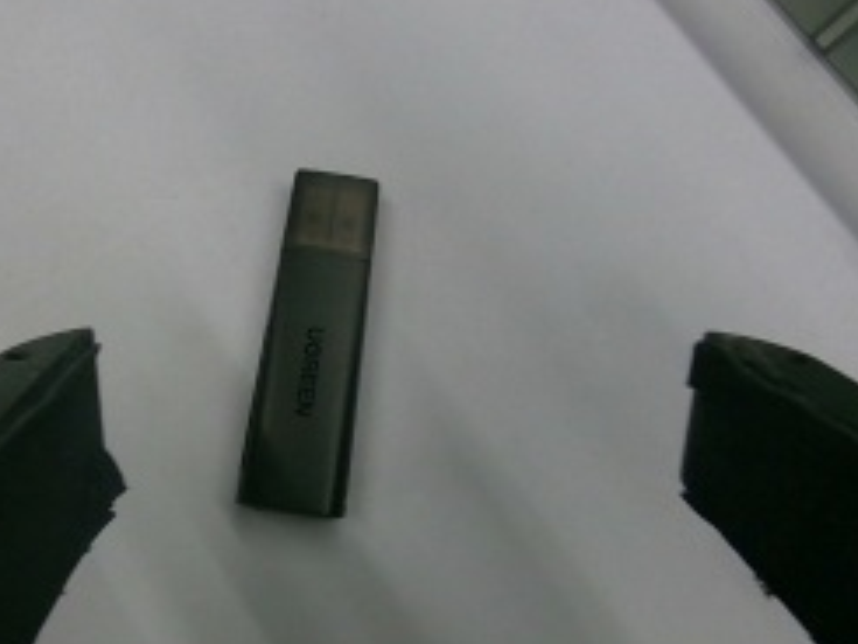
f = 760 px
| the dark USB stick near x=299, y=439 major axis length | 0.06 m. |
